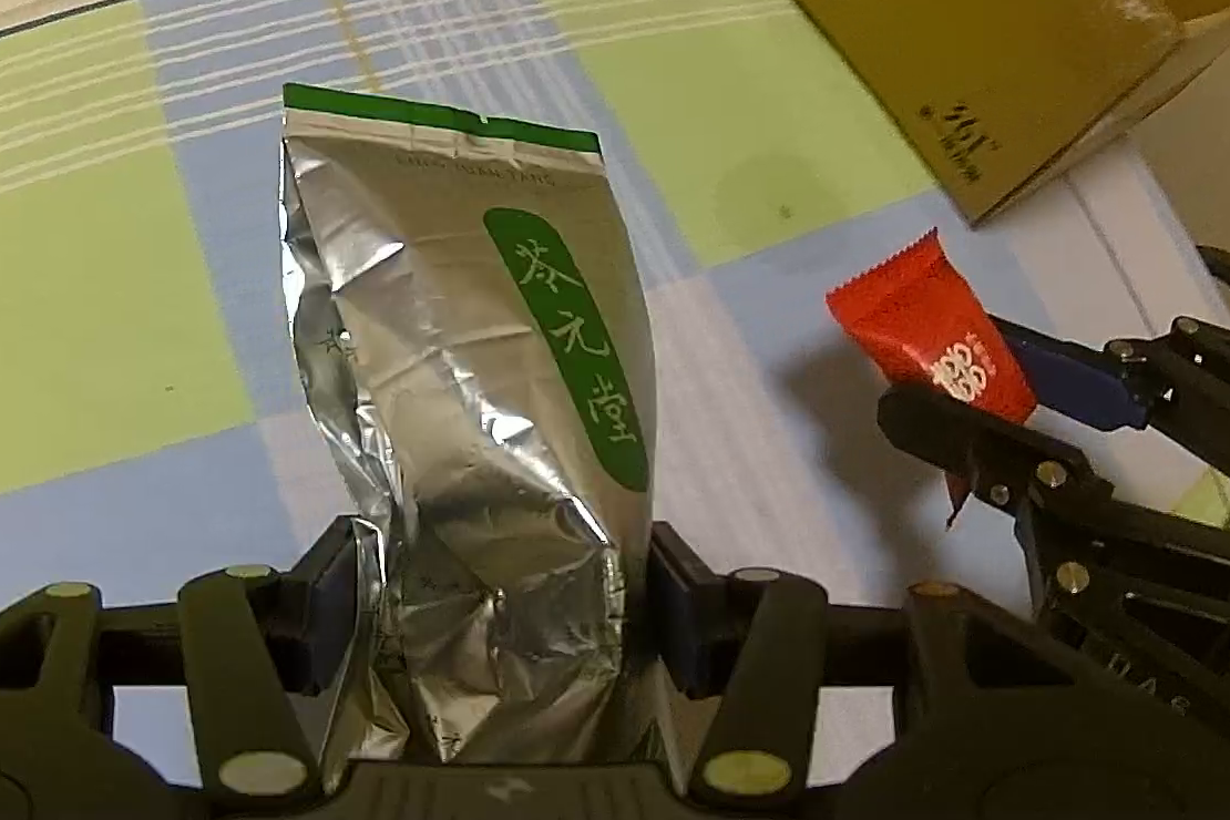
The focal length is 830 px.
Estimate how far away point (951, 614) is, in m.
0.083
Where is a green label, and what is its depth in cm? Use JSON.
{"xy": [543, 269], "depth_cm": 15.0}
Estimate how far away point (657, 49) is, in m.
0.301
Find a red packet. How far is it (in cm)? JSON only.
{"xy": [919, 319], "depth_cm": 18.6}
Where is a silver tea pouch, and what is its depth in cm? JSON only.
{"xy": [469, 329], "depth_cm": 13.5}
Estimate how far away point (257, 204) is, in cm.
24.2
